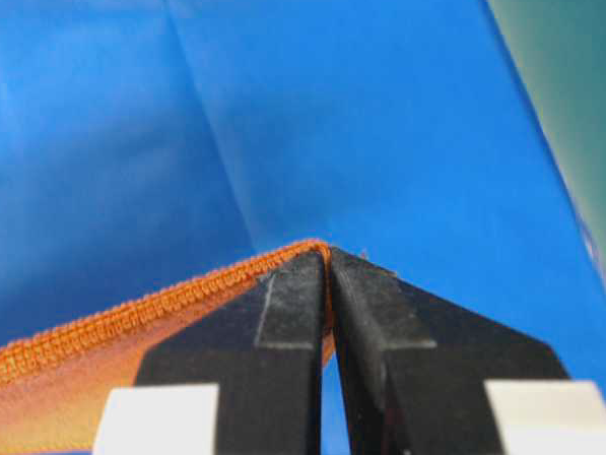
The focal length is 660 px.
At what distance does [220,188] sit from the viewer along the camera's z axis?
0.323 meters

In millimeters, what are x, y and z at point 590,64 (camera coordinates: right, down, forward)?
(167, -95, 387)

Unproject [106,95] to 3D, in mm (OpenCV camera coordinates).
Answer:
(-97, -65, 324)

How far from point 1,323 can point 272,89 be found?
6.75 inches

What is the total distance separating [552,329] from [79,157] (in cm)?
24.8

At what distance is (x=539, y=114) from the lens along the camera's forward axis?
37.0 cm

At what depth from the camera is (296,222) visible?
1.067ft

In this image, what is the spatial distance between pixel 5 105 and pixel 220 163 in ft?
0.345

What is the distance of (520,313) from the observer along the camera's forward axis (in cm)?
33.2

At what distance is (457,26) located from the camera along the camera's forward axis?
0.376 meters

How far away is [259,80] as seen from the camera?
0.342 meters

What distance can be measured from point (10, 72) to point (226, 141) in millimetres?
109

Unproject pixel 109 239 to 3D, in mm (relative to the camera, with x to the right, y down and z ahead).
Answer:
(-90, 5, 306)

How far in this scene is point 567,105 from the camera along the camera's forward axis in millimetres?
376

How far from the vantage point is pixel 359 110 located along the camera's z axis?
0.349m

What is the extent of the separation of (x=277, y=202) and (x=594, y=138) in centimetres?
18.5

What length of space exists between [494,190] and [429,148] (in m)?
0.041

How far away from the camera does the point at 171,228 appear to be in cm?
31.3
